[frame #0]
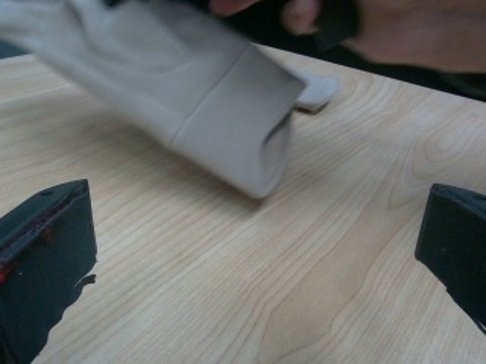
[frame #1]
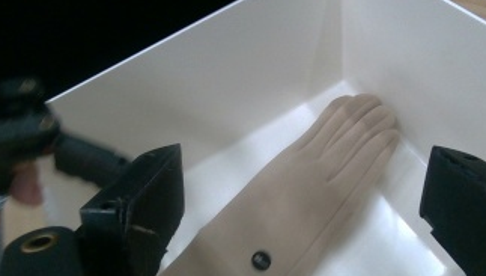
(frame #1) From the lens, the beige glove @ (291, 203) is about 10 inches away.
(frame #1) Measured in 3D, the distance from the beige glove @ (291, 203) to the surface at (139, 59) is 6 inches.
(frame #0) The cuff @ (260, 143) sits 7 inches from the camera.
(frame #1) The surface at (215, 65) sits 10 inches from the camera.
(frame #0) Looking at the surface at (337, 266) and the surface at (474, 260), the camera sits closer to the surface at (474, 260).
